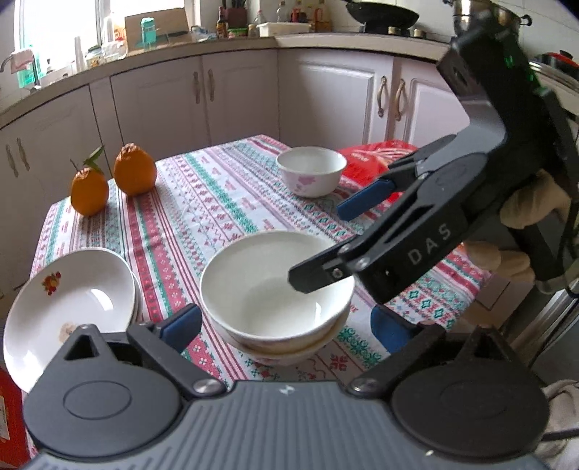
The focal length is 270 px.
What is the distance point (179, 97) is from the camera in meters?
0.911

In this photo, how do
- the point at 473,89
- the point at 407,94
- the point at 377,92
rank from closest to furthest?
the point at 473,89
the point at 407,94
the point at 377,92

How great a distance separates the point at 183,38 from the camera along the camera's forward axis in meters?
1.046

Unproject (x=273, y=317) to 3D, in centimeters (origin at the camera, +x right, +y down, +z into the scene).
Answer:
(-1.1, 5.9, 21.0)

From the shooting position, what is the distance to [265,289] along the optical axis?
221 millimetres

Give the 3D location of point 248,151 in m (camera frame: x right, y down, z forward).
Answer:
(-0.084, -0.200, 0.560)

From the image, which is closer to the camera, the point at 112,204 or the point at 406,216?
the point at 406,216

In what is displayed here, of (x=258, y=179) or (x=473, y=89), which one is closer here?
(x=473, y=89)

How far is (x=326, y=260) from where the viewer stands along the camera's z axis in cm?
13.7

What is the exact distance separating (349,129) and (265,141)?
461 mm

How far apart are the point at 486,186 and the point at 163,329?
5.84 inches

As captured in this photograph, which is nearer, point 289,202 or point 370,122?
point 289,202

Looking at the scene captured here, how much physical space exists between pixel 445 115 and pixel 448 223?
741mm

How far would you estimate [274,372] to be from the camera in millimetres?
203

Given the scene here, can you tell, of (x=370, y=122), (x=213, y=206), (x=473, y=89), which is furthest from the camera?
(x=370, y=122)

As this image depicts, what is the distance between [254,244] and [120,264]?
14.7 centimetres

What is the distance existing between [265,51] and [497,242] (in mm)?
1227

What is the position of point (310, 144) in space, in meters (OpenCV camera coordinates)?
(0.105, -0.443, 1.150)

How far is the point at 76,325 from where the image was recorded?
0.203 meters

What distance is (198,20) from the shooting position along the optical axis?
1.078 metres

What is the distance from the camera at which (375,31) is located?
75.0cm

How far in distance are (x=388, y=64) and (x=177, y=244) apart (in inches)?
30.97

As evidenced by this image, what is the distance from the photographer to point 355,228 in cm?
34.9
